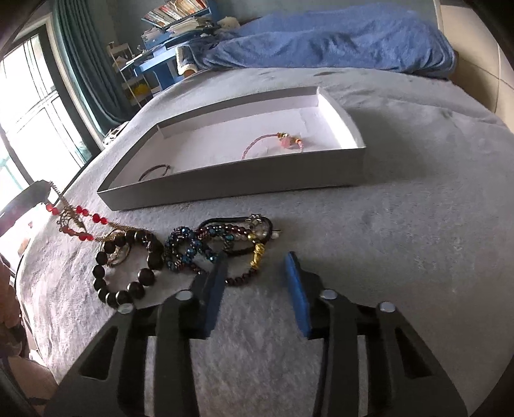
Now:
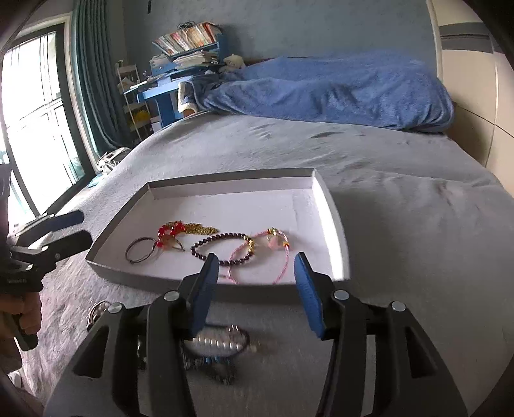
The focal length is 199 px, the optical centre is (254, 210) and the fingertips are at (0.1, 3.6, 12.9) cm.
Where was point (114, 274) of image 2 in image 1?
[125, 195]
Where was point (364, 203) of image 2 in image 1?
[370, 116]
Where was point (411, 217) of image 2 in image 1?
[418, 128]
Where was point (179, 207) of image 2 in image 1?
[190, 136]
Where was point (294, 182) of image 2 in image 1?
[300, 101]
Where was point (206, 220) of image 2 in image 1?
[216, 140]
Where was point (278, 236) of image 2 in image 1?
[289, 138]
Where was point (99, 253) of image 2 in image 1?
[111, 185]
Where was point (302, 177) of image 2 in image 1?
[308, 95]
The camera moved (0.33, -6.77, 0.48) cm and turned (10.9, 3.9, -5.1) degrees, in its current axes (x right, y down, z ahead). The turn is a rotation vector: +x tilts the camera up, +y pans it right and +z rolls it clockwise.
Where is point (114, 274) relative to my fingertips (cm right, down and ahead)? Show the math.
In image 1: (125, 195)
Lens distortion: too large to triangulate
Depth: about 17.1 cm
Right of the camera: about -15.6 cm
Down from the camera: about 7.1 cm
From the fingertips = (right, down, depth) - fingertips = (-15.6, 7.1, 17.1) - (0.1, 3.6, 12.9) = (-15.7, 3.5, 4.2) cm
Between the fingers? no
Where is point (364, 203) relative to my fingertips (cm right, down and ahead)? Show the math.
In image 1: (370, 116)
Lens distortion: too large to triangulate
Depth: about 26.4 cm
Right of the camera: about 16.5 cm
Down from the camera: about -1.0 cm
From the fingertips = (right, down, depth) - fingertips = (16.5, -1.0, 26.4) - (0.1, 3.6, 12.9) = (16.4, -4.6, 13.5) cm
Between the fingers? no
